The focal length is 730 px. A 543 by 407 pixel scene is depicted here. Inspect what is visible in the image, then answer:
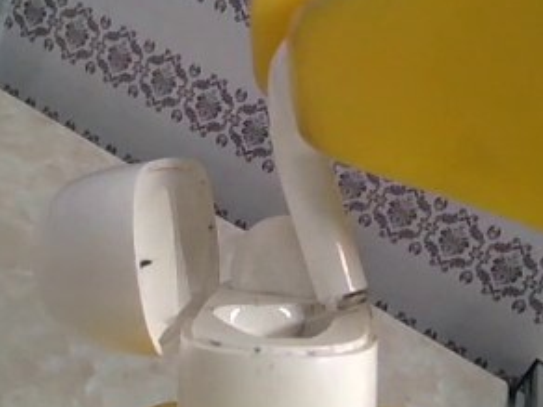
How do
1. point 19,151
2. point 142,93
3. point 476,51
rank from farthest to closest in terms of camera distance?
point 142,93, point 19,151, point 476,51

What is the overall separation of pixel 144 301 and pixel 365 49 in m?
0.032

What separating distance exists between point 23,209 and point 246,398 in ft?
1.926

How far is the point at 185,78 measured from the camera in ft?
2.633

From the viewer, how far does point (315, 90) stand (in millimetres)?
73

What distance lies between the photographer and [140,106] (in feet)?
2.728

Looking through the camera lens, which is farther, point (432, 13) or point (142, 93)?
point (142, 93)

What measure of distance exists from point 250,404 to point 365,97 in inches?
1.21

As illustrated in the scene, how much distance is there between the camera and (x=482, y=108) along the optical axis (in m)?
0.066

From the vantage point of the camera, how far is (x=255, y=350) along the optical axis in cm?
6.7

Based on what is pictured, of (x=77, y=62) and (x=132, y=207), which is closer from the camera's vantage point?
(x=132, y=207)

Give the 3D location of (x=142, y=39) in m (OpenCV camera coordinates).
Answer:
(-0.143, -0.181, 0.808)

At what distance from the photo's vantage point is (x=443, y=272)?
760 mm

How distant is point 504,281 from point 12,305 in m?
0.477

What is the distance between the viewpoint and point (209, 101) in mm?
800

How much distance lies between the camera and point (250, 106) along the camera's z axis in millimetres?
786

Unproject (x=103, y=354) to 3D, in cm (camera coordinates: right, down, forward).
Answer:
(-11.5, 10.3, 50.1)

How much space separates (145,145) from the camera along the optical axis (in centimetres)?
81.2

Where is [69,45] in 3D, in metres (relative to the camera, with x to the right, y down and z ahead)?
(-0.233, -0.183, 0.841)

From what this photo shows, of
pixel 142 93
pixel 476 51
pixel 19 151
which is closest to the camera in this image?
pixel 476 51

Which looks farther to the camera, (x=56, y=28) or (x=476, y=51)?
(x=56, y=28)

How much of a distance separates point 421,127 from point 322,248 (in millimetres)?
21

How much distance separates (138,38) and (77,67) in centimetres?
9.0
